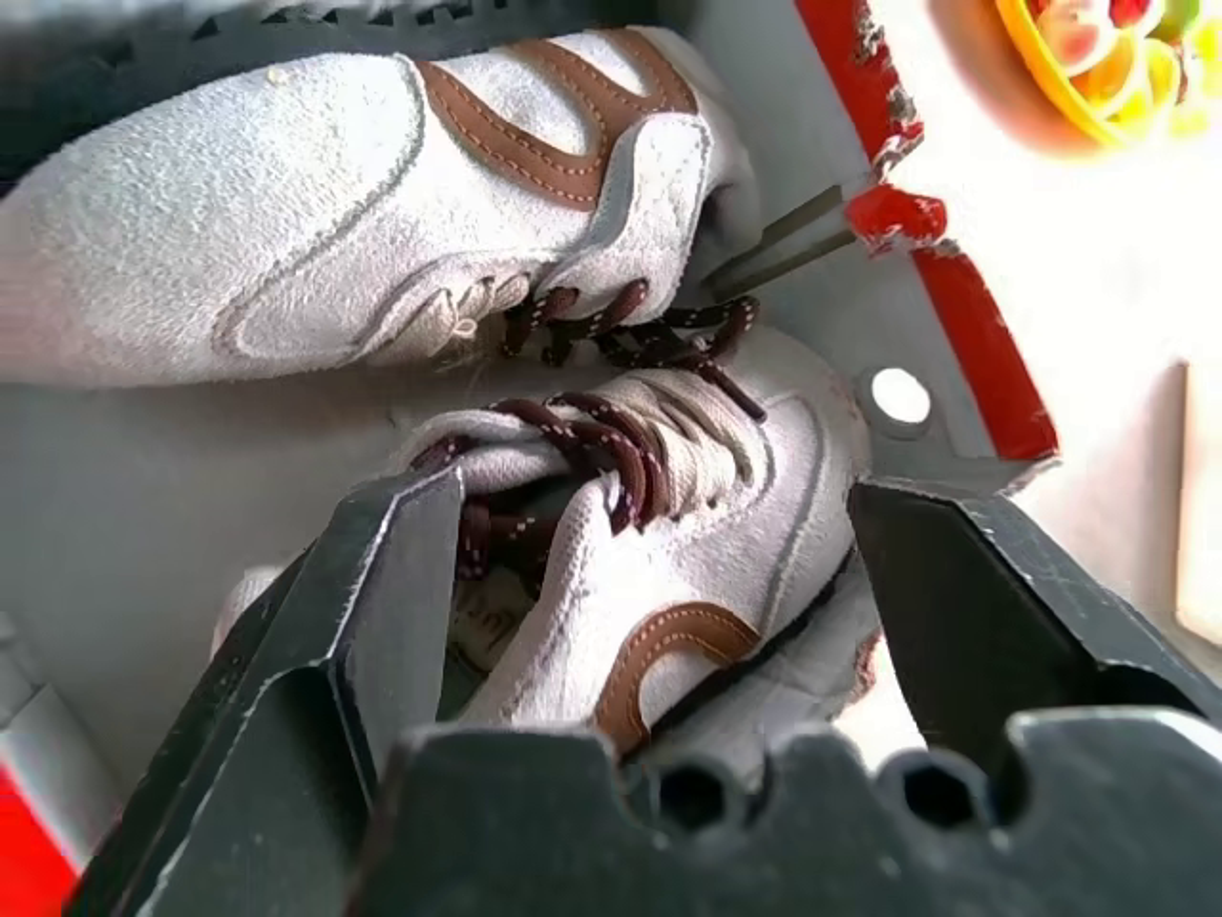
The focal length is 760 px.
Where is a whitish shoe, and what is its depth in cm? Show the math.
Location: (325, 211)
Endpoints: (354, 56), (386, 360)
Size in the image = √((386 − 354)² + (360 − 56)²) = 306 px
Actual size ≈ 5.1 cm
Depth = focal length × actual size ÷ size in the image = 760 × 5.1 ÷ 306 = 12.7 cm
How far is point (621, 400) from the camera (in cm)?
14.5
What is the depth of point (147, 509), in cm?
14.2
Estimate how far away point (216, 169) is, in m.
0.108
